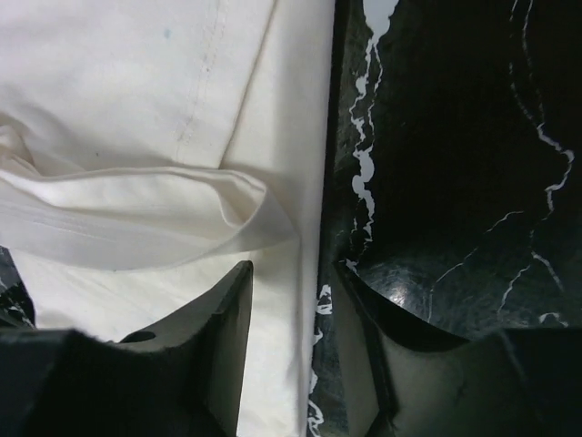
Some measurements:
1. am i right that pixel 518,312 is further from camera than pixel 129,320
No.
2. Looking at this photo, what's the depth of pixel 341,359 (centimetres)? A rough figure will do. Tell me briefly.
Looks like 12 centimetres.
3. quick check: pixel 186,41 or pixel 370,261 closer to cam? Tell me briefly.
Pixel 186,41, it seems.
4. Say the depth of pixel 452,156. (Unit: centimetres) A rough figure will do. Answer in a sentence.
The depth is 11 centimetres.
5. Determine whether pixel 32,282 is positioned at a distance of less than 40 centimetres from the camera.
Yes.
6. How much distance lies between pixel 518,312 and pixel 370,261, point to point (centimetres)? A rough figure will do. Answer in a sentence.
My estimate is 6 centimetres.
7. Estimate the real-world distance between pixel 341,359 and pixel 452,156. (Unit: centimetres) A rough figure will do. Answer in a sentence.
My estimate is 7 centimetres.
